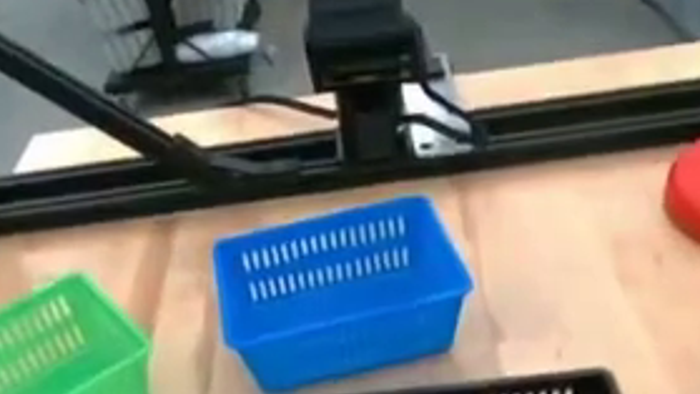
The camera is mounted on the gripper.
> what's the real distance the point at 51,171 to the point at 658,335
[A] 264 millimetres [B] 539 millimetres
B
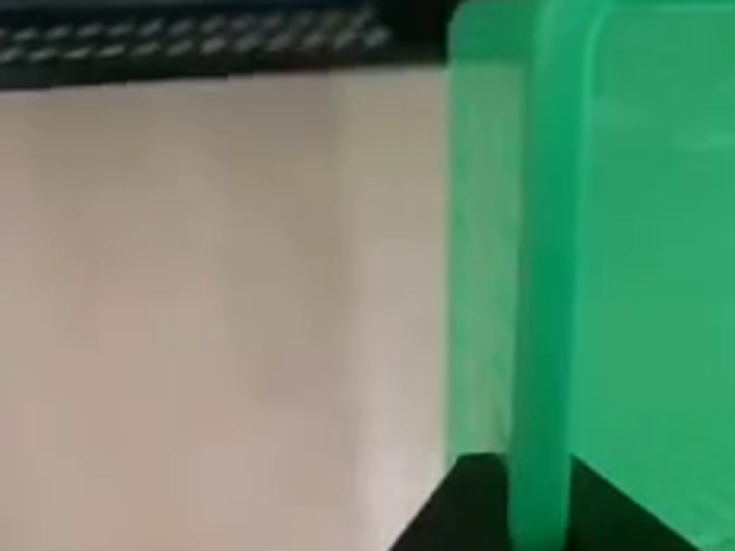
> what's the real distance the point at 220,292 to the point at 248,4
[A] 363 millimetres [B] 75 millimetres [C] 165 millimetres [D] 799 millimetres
B
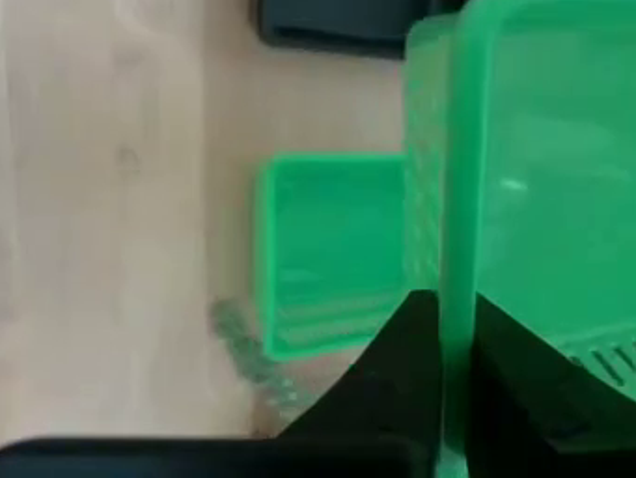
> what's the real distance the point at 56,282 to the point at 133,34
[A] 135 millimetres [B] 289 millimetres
A
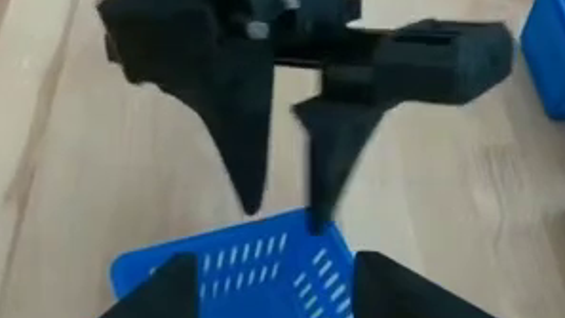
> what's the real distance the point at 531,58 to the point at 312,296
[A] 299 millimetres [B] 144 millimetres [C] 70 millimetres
A
